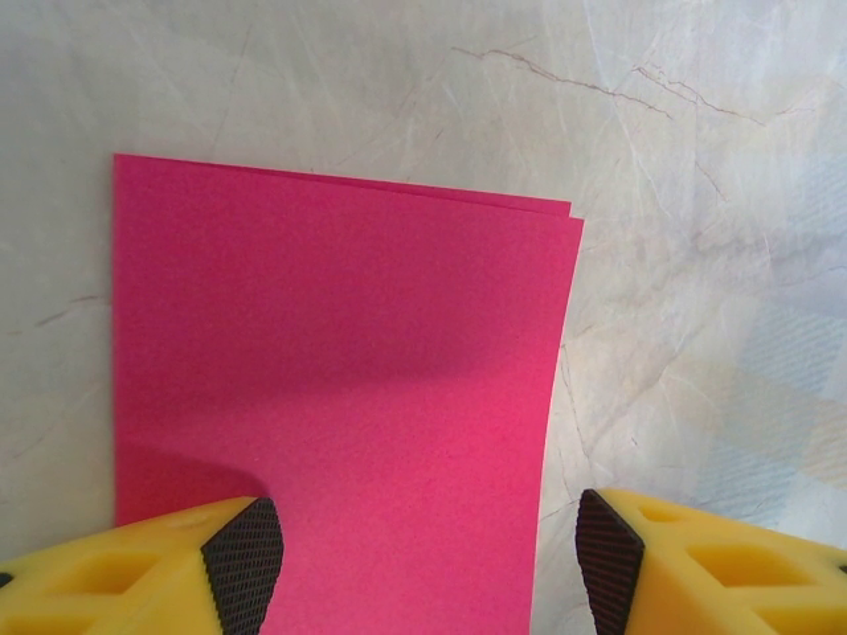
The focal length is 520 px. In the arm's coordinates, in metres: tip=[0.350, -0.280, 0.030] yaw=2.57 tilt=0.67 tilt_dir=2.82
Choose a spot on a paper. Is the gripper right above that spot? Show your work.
Paper: at (336, 347)
Where the gripper would land: (374, 477)
Error right in the picture ≈ -0.006 m
Error up in the picture ≈ 0.030 m
Picture right, in the arm's axes = (cos(yaw), sin(yaw)) = (cos(2.57), sin(2.57)) = (-0.841, 0.541)
Picture up, in the arm's axes = (-sin(yaw), cos(yaw)) = (-0.541, -0.841)
Move = error right × picture right + error up × picture up = -0.006 × (-0.841, 0.541) + 0.030 × (-0.541, -0.841) = (-0.011, -0.028) m
Goal = tip + move = (0.350, -0.280) + (-0.011, -0.028) = (0.339, -0.308) m
Length of the move = √((-0.011)² + (-0.028)²) = 0.030 m
Lined up (within 0.02 m)? 0.030 ≥ 0.02, so no
